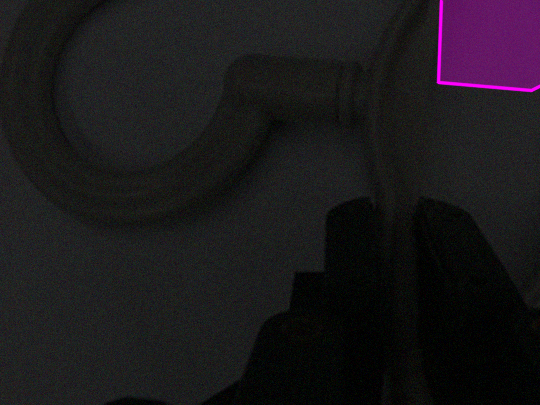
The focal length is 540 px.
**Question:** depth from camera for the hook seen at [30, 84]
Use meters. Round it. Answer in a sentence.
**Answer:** The range from the camera to the hook seen at [30, 84] is 0.13 meters.

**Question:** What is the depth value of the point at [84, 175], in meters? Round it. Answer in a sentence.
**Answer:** The point at [84, 175] appears at a camera distance of 0.12 meters.

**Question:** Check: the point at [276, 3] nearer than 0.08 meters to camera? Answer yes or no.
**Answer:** No.

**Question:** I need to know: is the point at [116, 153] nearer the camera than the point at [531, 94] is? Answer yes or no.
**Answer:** No.

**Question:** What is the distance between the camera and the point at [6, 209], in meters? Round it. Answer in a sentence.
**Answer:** The camera sees the point at [6, 209] at a depth of 0.13 meters.

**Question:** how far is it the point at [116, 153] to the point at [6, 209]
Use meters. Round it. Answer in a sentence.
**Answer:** The point at [116, 153] and the point at [6, 209] sit about 0.03 meters from each other.

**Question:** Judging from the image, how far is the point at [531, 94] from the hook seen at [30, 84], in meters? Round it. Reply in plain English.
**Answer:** Straight-line distance, the point at [531, 94] to the hook seen at [30, 84]: 0.11 meters.

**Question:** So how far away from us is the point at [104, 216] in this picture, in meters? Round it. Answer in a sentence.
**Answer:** The depth at the point at [104, 216] is 0.12 meters.

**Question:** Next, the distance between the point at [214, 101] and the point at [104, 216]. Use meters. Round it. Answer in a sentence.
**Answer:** The 3D distance between the point at [214, 101] and the point at [104, 216] comes to 0.03 meters.

